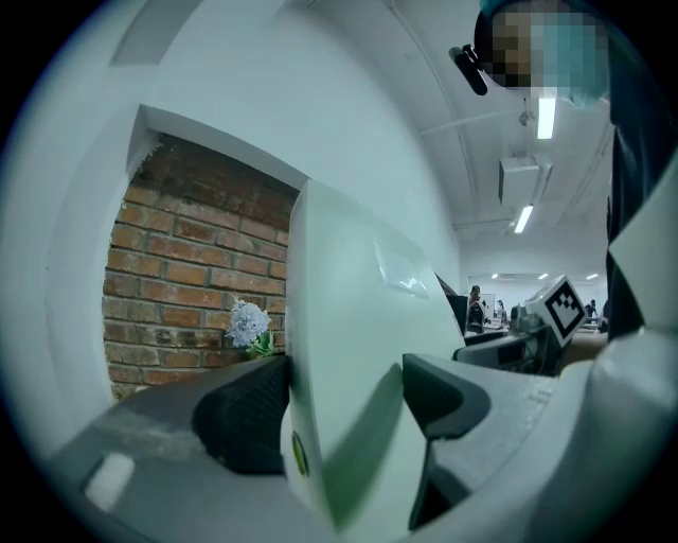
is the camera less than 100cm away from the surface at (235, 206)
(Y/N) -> Y
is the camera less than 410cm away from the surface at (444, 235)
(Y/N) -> Y
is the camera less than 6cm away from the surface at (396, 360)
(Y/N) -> N
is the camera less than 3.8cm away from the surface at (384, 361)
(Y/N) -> N
